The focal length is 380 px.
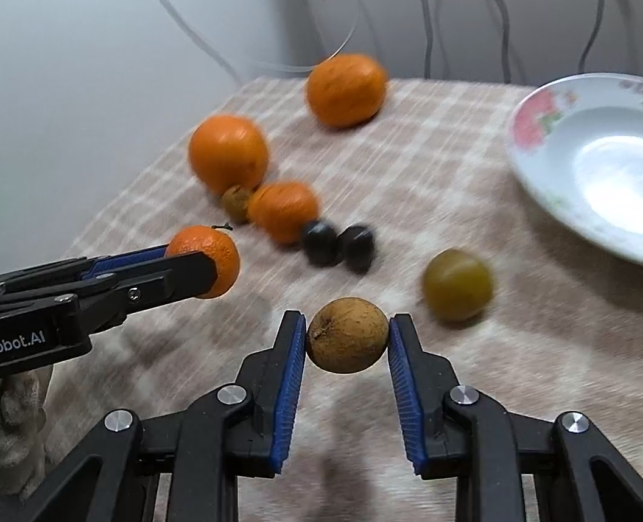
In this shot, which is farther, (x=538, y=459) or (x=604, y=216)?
(x=604, y=216)

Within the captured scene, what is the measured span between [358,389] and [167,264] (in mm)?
95

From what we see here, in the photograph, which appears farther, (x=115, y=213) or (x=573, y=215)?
(x=115, y=213)

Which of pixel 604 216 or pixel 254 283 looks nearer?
pixel 604 216

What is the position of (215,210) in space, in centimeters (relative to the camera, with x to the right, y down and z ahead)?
(-8.5, -3.9, 29.1)

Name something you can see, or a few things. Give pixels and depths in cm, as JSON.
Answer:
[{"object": "white flowered plate", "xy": [638, 170], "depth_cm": 16.2}, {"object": "small brown fruit", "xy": [347, 334], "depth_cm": 11.0}]

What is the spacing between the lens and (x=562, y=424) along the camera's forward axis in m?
0.06

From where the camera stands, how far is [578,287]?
0.480ft

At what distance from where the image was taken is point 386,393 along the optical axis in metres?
0.15

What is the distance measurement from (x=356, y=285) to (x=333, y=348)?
8.6 centimetres

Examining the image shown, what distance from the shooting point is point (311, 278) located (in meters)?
0.21

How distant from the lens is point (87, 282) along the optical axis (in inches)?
4.59

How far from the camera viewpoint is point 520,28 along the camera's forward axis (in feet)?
1.17

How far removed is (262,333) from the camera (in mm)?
192

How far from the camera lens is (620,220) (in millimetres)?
151

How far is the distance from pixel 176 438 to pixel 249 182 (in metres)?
0.23

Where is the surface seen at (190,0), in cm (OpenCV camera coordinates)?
(-17.4, -32.7, 37.3)

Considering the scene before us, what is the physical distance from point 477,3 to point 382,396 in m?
0.47
